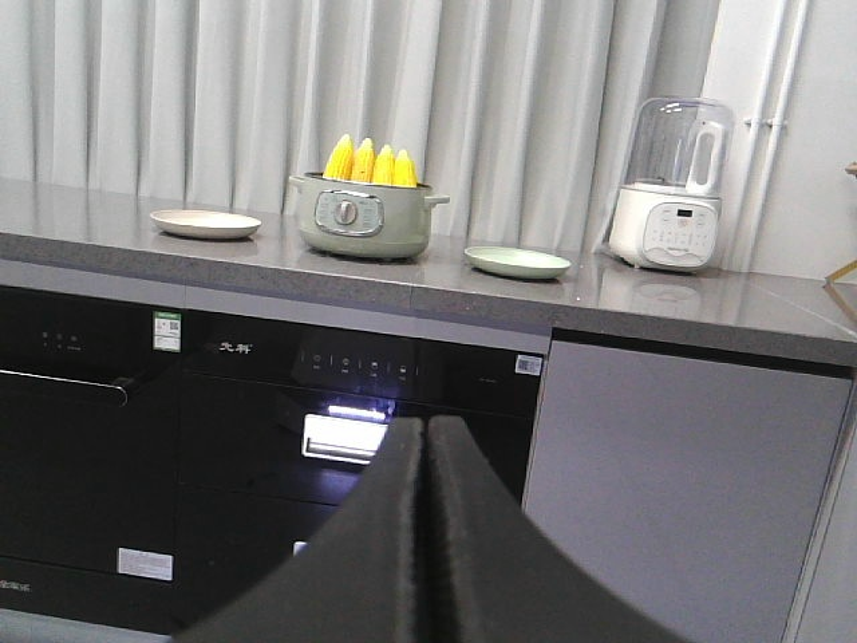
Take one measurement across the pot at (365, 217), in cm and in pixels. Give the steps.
Real span ~ 23.9 cm
Edge pixels: (297, 210), (430, 224)
Span in pixels = sqrt((430 - 297)**2 + (224 - 210)**2) = 134 px
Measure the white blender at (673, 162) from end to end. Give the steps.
Real span ~ 35.1 cm
Edge pixels: (658, 266), (683, 99)
Span in pixels = sqrt((683 - 658)**2 + (266 - 99)**2) = 169 px
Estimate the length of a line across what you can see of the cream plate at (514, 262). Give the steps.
Real span ~ 17.6 cm
Edge pixels: (467, 256), (566, 269)
Span in pixels = sqrt((566 - 467)**2 + (269 - 256)**2) = 100 px
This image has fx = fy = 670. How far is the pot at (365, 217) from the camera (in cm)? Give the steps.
Depth = focal length * real span / span in pixels = 670 * 23.9 / 134 = 119.5 cm
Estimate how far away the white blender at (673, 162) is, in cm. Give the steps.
Depth = focal length * real span / span in pixels = 670 * 35.1 / 169 = 139.2 cm
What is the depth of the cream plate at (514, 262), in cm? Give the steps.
Depth = focal length * real span / span in pixels = 670 * 17.6 / 100 = 117.9 cm
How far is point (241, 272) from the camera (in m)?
1.05
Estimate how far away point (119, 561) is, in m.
1.21
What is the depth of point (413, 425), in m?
0.11
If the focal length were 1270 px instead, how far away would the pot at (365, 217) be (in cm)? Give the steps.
Depth = focal length * real span / span in pixels = 1270 * 23.9 / 134 = 226.5 cm
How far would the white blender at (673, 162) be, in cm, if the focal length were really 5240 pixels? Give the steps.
Depth = focal length * real span / span in pixels = 5240 * 35.1 / 169 = 1088.3 cm
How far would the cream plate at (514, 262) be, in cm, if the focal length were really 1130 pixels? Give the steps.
Depth = focal length * real span / span in pixels = 1130 * 17.6 / 100 = 198.9 cm
